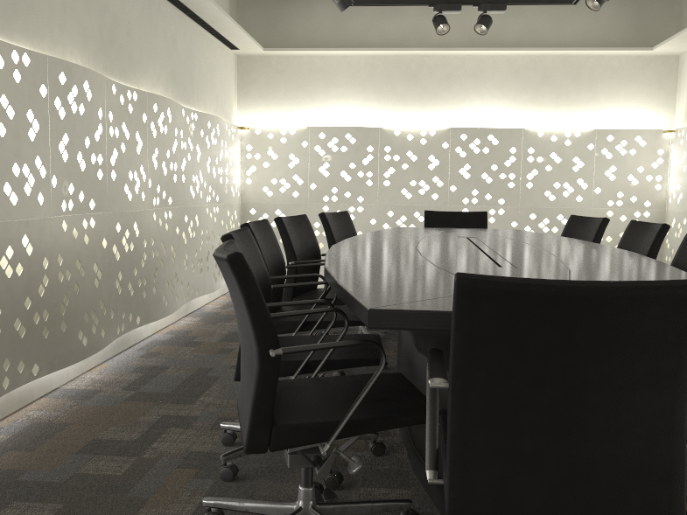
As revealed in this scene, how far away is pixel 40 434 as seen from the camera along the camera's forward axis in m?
2.75

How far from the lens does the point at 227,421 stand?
2.94 meters

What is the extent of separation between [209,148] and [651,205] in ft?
11.9

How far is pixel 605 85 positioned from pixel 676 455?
572 centimetres

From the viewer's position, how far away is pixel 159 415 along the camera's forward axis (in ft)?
9.87

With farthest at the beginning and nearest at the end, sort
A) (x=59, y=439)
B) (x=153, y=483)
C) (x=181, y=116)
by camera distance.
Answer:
(x=181, y=116) → (x=59, y=439) → (x=153, y=483)

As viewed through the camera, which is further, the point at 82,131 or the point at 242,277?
the point at 82,131

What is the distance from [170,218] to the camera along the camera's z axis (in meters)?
4.97

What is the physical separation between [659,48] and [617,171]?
1.00 meters

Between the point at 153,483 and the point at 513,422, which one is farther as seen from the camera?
the point at 153,483

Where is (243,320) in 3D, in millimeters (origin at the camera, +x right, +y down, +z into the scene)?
(-225, 142, 1743)

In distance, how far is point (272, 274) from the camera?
10.6 feet

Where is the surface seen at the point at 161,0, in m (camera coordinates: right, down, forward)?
(-1.10, -1.55, 4.73)

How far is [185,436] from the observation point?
276 cm

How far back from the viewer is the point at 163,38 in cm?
477

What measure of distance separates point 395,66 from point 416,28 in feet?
1.16

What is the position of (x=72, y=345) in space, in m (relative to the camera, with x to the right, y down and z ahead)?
(-1.19, 0.39, 3.38)

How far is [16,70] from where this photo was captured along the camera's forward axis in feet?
9.89

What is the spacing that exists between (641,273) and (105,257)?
2511 mm

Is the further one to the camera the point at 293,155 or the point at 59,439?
the point at 293,155

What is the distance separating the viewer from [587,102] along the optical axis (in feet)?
21.5

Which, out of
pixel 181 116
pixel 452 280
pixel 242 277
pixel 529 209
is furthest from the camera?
pixel 529 209

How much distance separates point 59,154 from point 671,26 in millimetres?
5231
